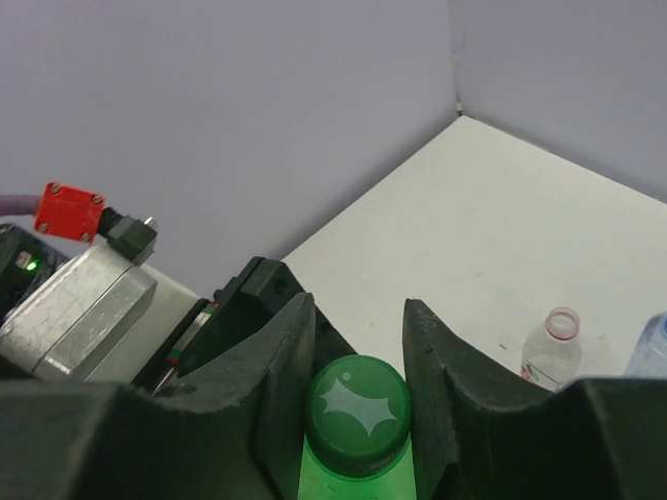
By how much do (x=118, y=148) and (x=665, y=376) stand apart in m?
0.666

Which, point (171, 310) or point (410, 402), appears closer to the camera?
point (410, 402)

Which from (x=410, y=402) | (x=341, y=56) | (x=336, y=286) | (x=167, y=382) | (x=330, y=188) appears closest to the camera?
(x=410, y=402)

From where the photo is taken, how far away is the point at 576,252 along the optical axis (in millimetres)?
659

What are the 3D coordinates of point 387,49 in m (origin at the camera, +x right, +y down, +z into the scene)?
(0.089, -0.331, 0.739)

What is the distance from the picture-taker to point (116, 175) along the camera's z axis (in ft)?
1.947

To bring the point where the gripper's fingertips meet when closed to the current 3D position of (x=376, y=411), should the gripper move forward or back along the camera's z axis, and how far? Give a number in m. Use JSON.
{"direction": "back", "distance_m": 0.027}

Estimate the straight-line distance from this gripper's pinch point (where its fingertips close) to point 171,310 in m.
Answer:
0.090

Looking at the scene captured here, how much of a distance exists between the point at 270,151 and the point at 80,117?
10.17 inches

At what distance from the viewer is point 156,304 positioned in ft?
0.613

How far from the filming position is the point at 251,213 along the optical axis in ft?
2.451

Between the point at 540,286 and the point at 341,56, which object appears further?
the point at 341,56

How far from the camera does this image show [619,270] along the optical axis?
0.620 meters

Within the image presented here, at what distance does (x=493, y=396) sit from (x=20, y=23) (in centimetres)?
57.4

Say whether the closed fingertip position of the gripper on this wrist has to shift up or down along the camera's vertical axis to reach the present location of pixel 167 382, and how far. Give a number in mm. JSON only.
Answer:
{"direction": "down", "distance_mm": 37}

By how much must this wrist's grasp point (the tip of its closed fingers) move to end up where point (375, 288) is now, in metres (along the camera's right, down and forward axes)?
(0.061, 0.043, 0.582)

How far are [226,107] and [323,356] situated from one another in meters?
0.505

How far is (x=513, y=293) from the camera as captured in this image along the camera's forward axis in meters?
0.651

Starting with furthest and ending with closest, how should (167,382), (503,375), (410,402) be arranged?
(167,382) → (410,402) → (503,375)

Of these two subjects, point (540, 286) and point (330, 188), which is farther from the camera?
point (330, 188)

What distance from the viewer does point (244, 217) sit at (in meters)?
0.743

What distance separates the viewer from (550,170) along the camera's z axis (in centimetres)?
76.8

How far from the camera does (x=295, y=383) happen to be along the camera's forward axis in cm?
10.8

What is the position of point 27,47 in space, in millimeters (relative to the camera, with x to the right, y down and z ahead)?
(-309, -206, 478)

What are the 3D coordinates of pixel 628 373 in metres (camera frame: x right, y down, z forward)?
(0.357, 0.150, 0.518)

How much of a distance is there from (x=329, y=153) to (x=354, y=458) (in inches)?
27.51

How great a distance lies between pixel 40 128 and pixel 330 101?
0.395 m
